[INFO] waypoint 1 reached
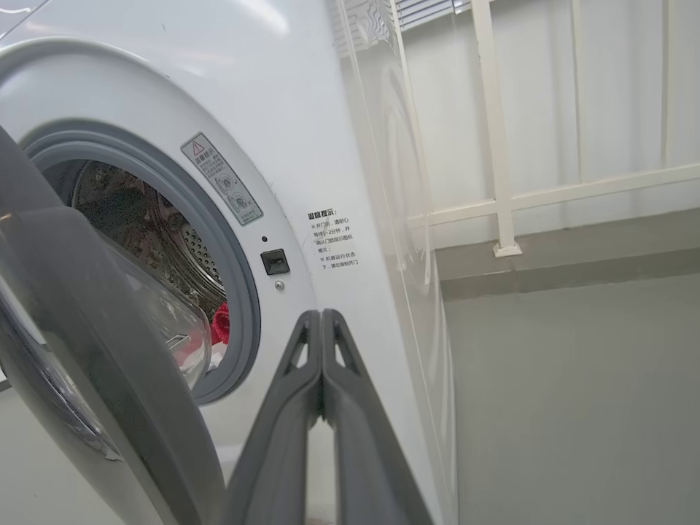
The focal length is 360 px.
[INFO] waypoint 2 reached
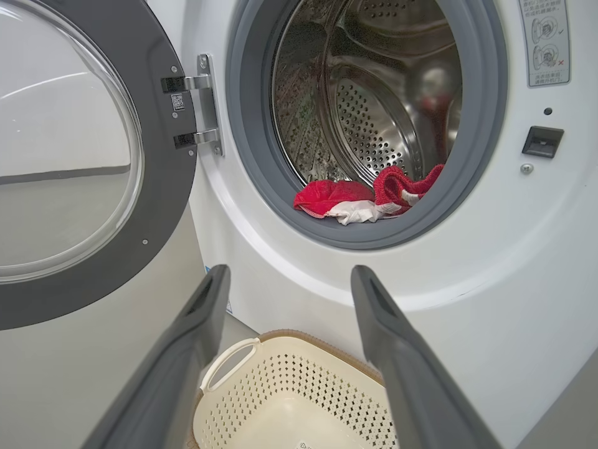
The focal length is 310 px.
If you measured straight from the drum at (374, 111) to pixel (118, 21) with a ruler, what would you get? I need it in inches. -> 19.3
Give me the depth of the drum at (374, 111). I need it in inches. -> 25.8
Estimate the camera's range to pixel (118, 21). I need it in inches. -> 13.0
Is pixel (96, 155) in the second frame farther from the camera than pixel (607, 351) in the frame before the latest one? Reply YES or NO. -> NO
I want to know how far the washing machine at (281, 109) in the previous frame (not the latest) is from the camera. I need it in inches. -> 9.3
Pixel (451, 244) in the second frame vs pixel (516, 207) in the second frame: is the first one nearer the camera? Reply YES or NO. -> NO
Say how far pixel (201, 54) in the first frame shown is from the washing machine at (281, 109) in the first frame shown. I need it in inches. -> 2.6
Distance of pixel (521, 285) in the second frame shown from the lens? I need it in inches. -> 10.6
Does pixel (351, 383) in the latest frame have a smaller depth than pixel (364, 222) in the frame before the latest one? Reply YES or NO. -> NO
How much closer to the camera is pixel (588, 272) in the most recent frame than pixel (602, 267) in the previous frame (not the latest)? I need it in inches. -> 29.0
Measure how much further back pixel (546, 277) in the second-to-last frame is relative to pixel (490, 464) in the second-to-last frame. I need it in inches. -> 16.2
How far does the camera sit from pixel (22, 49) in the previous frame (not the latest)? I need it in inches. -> 9.9
